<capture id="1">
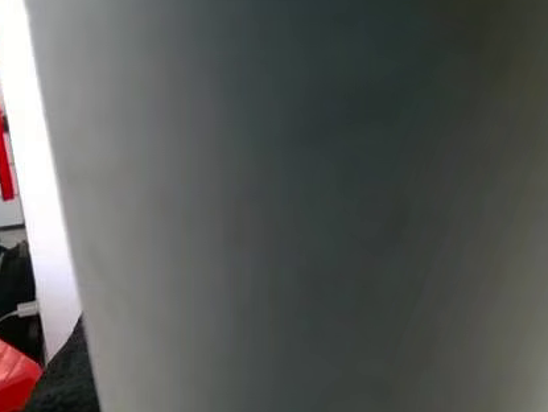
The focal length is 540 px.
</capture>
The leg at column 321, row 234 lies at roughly 5.5 cm from the camera.
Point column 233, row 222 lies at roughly 5.5 cm from the camera.
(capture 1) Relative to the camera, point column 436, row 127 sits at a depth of 5.4 cm.
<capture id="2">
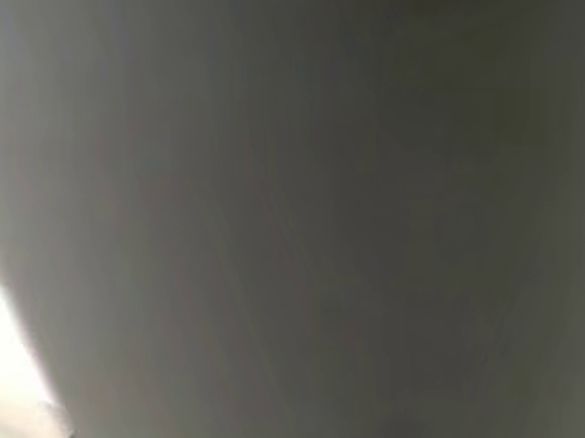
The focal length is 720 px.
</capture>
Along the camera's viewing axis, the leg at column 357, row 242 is 4.3 cm out.
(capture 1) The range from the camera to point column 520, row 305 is 6.0 cm.
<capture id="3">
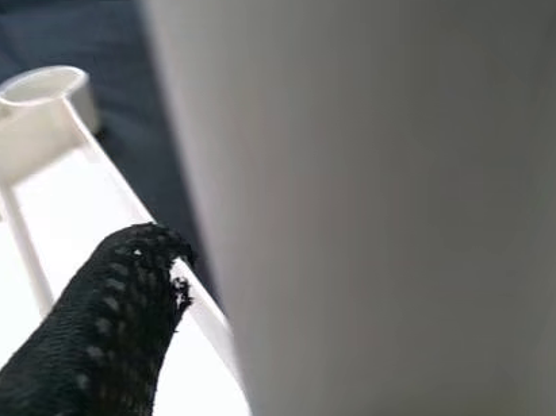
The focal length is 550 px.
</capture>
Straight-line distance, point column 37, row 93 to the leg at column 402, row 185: 33.5 cm.
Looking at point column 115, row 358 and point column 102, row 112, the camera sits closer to point column 115, row 358.
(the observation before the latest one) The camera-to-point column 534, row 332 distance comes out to 5.0 cm.
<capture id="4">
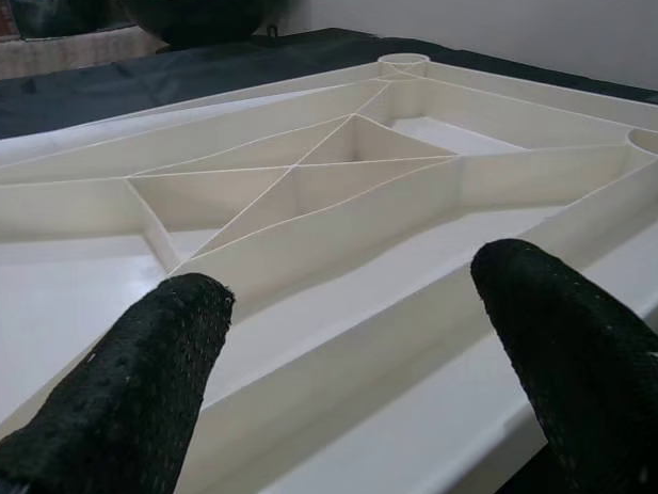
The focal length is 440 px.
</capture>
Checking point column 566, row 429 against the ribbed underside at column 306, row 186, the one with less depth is point column 566, row 429.
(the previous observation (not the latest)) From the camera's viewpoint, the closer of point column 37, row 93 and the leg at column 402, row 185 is the leg at column 402, row 185.
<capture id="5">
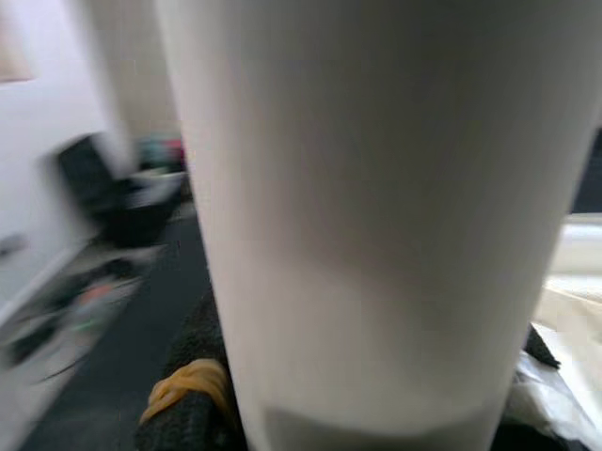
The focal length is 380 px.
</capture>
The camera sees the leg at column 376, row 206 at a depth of 5.1 cm.
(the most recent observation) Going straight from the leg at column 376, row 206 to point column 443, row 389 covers 3.4 cm.
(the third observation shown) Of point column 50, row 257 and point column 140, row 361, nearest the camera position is point column 140, row 361.
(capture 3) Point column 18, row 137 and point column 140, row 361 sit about 28.5 cm from each other.
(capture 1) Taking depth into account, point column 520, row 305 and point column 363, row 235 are 2.0 cm apart.
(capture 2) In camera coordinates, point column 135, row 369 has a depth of 4.8 cm.
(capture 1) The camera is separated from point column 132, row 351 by 6.1 cm.
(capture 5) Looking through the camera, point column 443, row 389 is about 6.1 cm away.
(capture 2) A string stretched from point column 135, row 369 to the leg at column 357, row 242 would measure 1.8 cm.
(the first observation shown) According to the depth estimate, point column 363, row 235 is 5.5 cm from the camera.
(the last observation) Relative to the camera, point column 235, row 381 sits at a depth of 6.4 cm.
